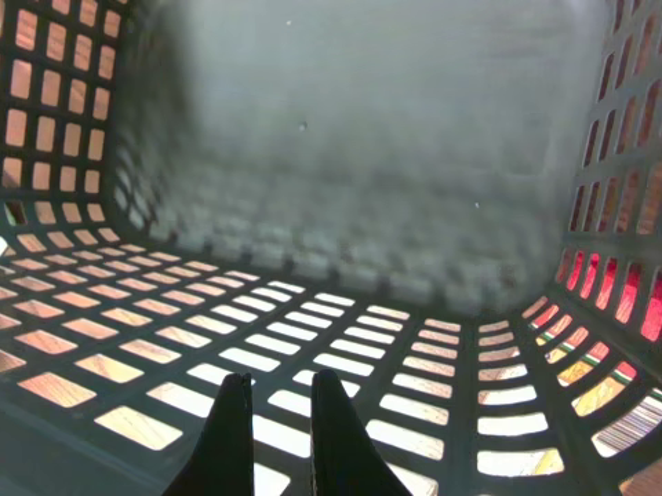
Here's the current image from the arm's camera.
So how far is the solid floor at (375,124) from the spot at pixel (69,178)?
Roughly 9.4 in.
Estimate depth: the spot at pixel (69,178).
Roughly 13.0 in from the viewpoint.
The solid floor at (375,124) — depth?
I'd say 12.7 in.
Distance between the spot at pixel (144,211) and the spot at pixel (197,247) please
Around 2.2 in, point to point.
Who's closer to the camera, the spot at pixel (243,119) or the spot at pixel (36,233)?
The nearer one is the spot at pixel (36,233).
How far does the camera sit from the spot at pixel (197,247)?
Estimated at 14.1 in.
